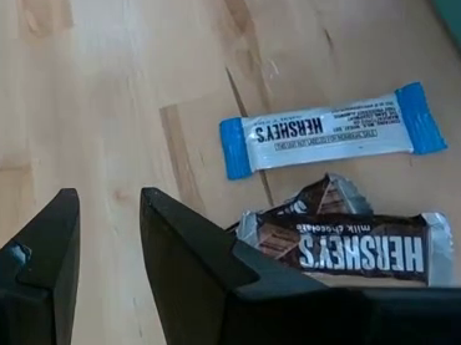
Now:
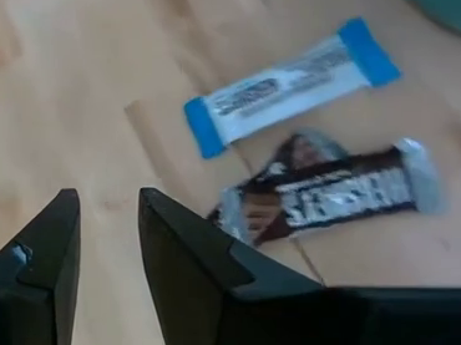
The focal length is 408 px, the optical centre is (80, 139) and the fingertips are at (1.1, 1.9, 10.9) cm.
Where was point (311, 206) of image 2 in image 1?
[326, 252]
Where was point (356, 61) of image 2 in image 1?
[405, 124]
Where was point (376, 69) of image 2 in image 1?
[423, 136]
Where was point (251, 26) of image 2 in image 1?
[308, 63]
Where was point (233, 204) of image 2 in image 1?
[249, 229]
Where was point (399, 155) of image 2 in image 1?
[423, 225]
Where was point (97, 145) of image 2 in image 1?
[124, 136]
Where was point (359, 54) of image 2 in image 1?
[410, 118]
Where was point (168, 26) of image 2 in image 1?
[225, 41]
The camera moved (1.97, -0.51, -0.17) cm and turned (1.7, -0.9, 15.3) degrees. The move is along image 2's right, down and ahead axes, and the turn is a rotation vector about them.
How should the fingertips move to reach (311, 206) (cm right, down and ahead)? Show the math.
Match in image 1: (326, 252)
Lens distortion: small
Corrected for the turn = (326, 252) rotated by (-1.7, 0.9, -15.3) degrees = (360, 195)
Disparity in x = 360 - 311 = 49 px
Pixels from centre = 360 - 80 = 280 px
Depth = (focal length * move right - pixels from centre * move ahead) / disparity = (408 * 1.97 - 280 * (-0.17)) / 49 = (803.76 - (-47.6)) / 49 = 851.36 / 49 = 17.4 cm
Right of the camera ~ 10.0 cm
Down from the camera ~ 2.9 cm
From the fingertips = (right, down, depth) - fingertips = (10.0, 2.9, 17.4) - (1.1, 1.9, 10.9) = (8.9, 1.0, 6.5) cm
Between the fingers? no
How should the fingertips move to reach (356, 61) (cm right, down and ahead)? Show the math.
Match in image 1: (405, 124)
Lens distortion: small
Corrected for the turn = (405, 124) rotated by (-1.7, 0.9, -15.3) degrees = (400, 49)
Disparity in x = 400 - 356 = 44 px
Pixels from centre = 400 - 80 = 320 px
Depth = (focal length * move right - pixels from centre * move ahead) / disparity = (408 * 1.97 - 320 * (-0.17)) / 44 = (803.76 - (-54.4)) / 44 = 858.16 / 44 = 19.5 cm
Right of the camera ~ 13.4 cm
Down from the camera ~ -3.8 cm
From the fingertips = (right, down, depth) - fingertips = (13.4, -3.8, 19.5) - (1.1, 1.9, 10.9) = (12.3, -5.7, 8.6) cm
Between the fingers? no
